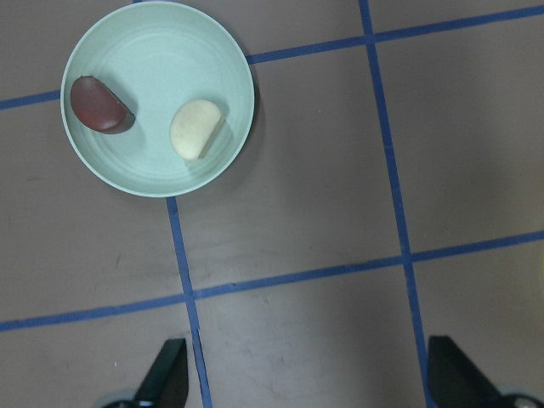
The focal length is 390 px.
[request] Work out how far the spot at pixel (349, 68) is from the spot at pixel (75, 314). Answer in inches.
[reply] That's roughly 15.8in.
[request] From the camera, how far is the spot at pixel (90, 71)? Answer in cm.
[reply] 41.5cm, roughly.
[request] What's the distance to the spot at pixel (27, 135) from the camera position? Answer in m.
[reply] That's 0.427m.
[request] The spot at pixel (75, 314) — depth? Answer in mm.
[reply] About 431mm from the camera.
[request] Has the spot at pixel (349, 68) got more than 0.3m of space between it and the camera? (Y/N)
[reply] Y
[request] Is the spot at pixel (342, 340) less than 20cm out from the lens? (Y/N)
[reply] N
